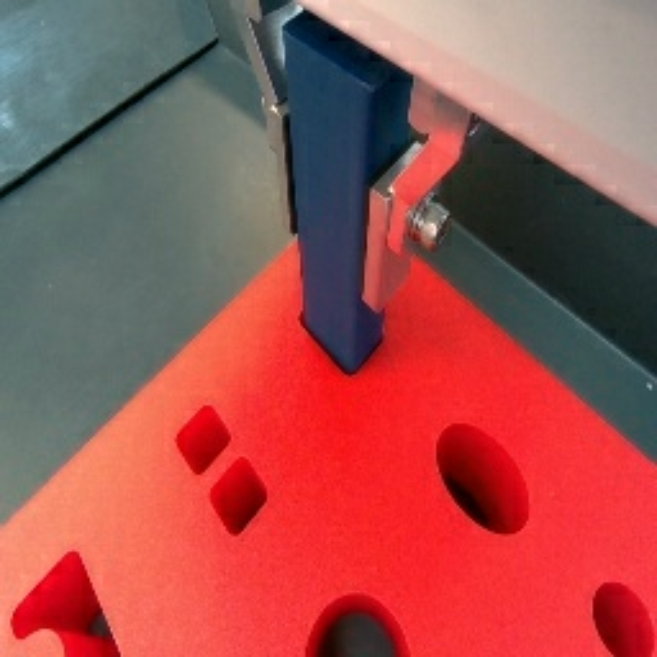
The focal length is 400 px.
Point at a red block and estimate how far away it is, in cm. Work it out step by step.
Position in the image: (519, 501)
Endpoints: (80, 452), (637, 452)
Size in pixels = 637 − 80 = 557 px
Actual size ≈ 21.9 cm
Depth = focal length × actual size / size in pixels = 400 × 21.9 / 557 = 15.7 cm
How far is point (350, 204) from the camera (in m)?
0.120
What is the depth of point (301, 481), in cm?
15.3
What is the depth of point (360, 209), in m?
0.119
